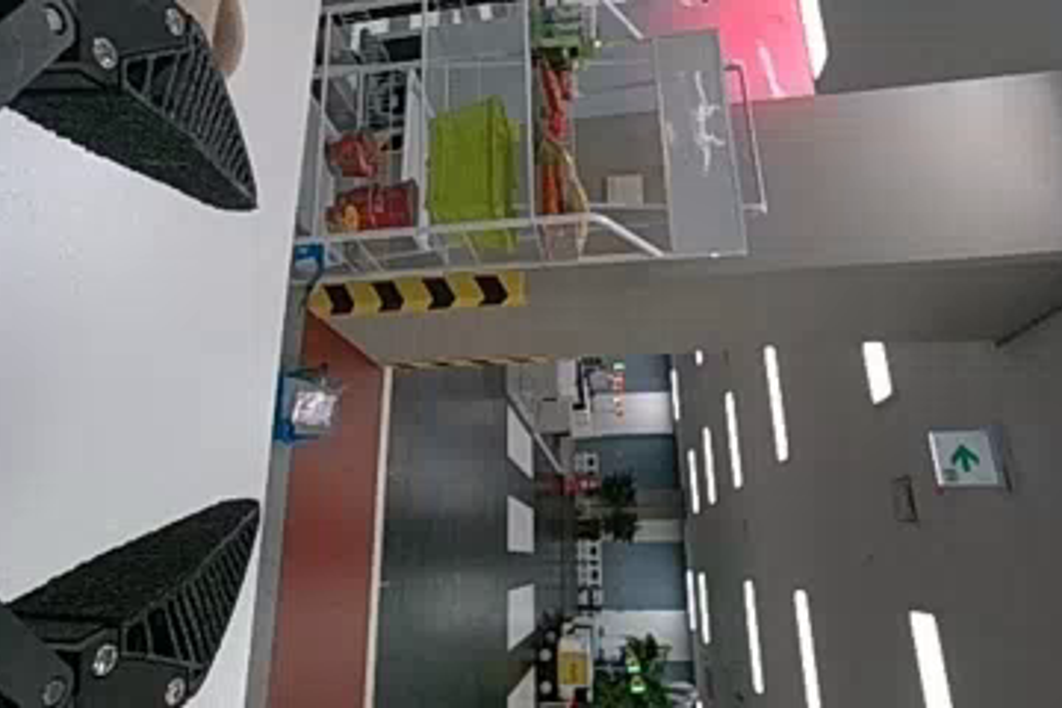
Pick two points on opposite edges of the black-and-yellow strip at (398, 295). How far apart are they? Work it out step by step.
Actual size ≈ 80.3 cm
Edges: (310, 301), (522, 288)
Size in pixels = √((522 - 310)² + (301 - 288)²) = 212 px
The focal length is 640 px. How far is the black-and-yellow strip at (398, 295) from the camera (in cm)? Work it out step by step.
Depth = focal length · actual size / size in pixels = 640 · 80.3 / 212 = 242.4 cm
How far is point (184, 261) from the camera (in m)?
0.427
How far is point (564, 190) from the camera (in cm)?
154.2
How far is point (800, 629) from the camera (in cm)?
558.1
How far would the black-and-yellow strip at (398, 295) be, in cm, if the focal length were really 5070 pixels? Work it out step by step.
Depth = focal length · actual size / size in pixels = 5070 · 80.3 / 212 = 1920.4 cm
